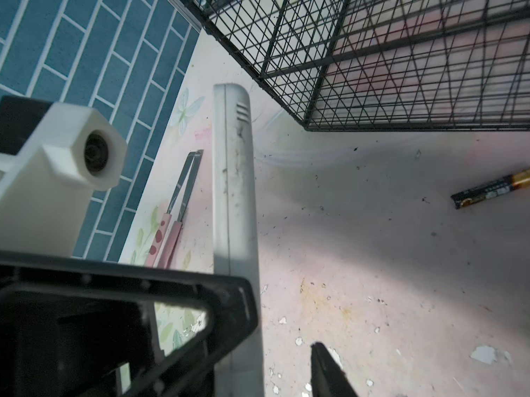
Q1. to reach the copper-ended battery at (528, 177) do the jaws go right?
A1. Yep.

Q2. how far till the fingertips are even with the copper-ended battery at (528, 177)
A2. 7.9 cm or so.

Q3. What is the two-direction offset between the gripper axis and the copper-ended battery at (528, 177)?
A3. You'd move 16.7 cm to the right and 4.4 cm up.

